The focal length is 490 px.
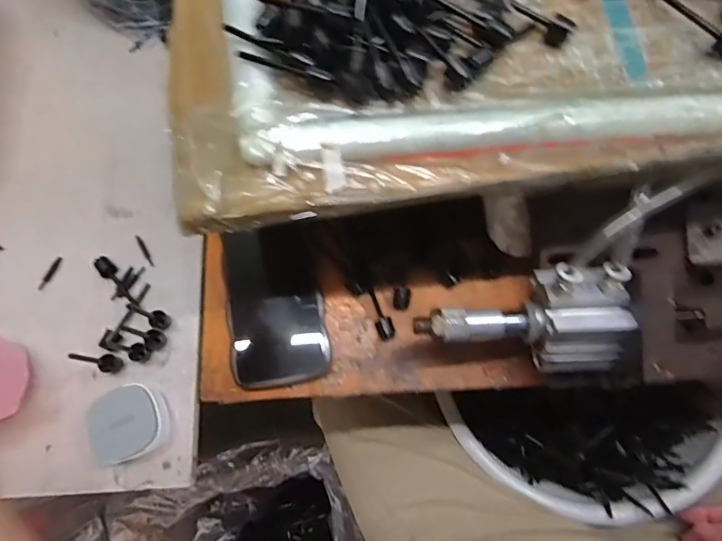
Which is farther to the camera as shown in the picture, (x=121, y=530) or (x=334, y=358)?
(x=121, y=530)

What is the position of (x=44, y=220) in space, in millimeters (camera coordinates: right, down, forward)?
(-293, -46, 451)

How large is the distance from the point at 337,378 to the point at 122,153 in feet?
0.984

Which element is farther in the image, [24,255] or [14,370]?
[24,255]

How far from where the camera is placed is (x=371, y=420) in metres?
0.546

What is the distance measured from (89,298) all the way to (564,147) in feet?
1.302

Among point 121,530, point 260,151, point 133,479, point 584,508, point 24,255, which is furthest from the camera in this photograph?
point 121,530

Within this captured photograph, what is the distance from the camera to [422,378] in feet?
1.301

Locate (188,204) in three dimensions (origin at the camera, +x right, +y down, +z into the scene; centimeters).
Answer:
(-10.3, -3.9, 29.0)

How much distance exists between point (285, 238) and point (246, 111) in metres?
0.205

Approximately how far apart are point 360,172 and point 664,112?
0.573ft

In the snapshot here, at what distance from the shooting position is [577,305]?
316mm

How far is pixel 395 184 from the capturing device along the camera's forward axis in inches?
11.34

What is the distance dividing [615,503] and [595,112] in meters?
0.449

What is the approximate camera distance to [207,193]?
0.287 m

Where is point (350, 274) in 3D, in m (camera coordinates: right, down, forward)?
(-0.009, 0.003, 0.413)

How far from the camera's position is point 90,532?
2.134 ft

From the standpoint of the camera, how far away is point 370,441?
0.537 metres

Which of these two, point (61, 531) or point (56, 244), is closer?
point (56, 244)

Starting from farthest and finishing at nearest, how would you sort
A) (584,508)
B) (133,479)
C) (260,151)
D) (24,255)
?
1. (584,508)
2. (24,255)
3. (133,479)
4. (260,151)

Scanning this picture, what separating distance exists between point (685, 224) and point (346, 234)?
0.846 ft

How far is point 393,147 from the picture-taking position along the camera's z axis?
0.280 meters

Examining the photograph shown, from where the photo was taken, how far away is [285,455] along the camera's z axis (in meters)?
0.623
